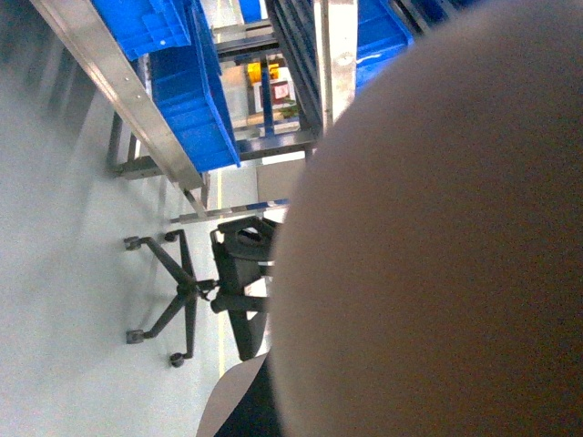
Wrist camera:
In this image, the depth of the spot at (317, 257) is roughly 76mm.
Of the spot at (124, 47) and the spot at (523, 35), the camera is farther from the spot at (124, 47).
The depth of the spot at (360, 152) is 75mm.
